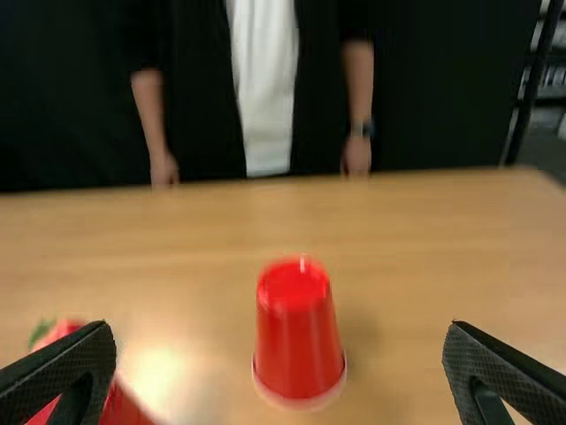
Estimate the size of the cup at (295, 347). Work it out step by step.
Physical size ≈ 13.8 cm
Edge pixels: (278, 262), (307, 405)
Size in the image = √((307 − 278)² + (405 − 262)²) = 146 px
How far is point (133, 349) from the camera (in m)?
0.388
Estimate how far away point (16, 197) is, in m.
0.736
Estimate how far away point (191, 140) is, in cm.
71.9
